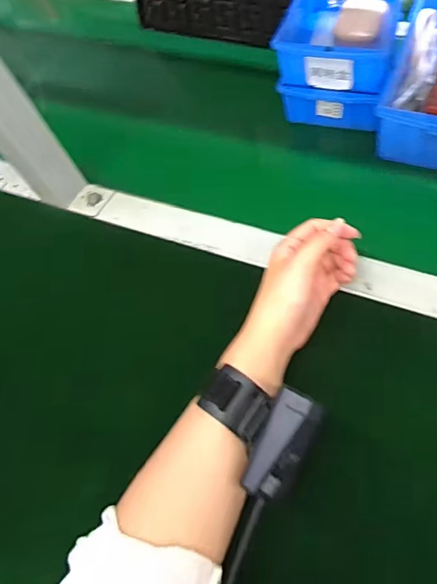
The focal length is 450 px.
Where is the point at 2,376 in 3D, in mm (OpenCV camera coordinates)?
(-200, 68, 517)

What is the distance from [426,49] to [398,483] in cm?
52.3

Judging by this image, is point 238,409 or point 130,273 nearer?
point 238,409

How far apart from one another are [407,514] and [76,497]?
1.270 ft

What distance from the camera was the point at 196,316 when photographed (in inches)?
28.16

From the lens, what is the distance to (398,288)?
423mm

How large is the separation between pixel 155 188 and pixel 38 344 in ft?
0.856

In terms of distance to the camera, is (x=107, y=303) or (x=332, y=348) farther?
(x=107, y=303)

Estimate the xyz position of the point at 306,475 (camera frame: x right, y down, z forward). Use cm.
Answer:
(7.3, 13.1, 37.4)

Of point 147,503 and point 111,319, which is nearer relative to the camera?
point 147,503

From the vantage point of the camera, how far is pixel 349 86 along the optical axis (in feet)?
1.532

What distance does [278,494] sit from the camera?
0.344 metres

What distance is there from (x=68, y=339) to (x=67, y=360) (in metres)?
0.023

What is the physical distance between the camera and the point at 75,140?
2.118 ft

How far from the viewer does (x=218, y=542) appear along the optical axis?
344 mm

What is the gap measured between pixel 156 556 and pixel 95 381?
320mm

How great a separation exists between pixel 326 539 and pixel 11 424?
0.332m

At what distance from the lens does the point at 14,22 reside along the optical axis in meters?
1.760

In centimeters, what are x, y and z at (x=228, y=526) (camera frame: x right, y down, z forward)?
(1.4, 14.7, 34.9)

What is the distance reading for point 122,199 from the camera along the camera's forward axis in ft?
1.797

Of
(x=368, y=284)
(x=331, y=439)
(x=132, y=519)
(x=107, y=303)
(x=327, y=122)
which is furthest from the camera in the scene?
(x=107, y=303)

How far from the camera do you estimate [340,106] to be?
50.1 cm

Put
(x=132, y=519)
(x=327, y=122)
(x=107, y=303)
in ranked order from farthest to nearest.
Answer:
(x=107, y=303) > (x=327, y=122) > (x=132, y=519)
